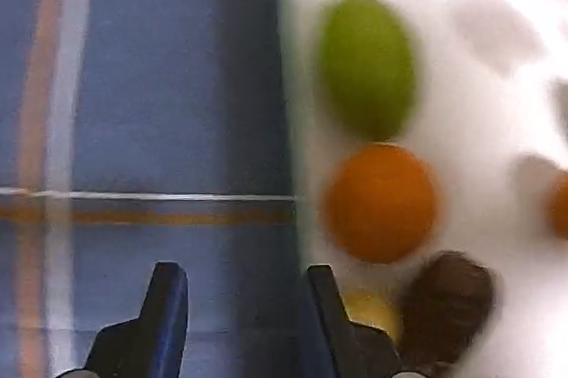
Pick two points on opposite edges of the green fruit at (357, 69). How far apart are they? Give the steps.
Actual span ≈ 3.3 cm
Edge pixels: (320, 74), (414, 62)
Span in the image = √((414 − 320)² + (74 − 62)²) = 95 px
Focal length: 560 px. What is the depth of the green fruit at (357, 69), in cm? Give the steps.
Distance = focal length × actual span ÷ span in the image = 560 × 3.3 ÷ 95 = 19.5 cm
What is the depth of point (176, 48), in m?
0.207
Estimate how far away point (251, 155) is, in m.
0.196
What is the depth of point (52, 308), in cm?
16.1
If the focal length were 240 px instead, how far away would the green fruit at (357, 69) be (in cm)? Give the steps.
Distance = focal length × actual span ÷ span in the image = 240 × 3.3 ÷ 95 = 8.3 cm
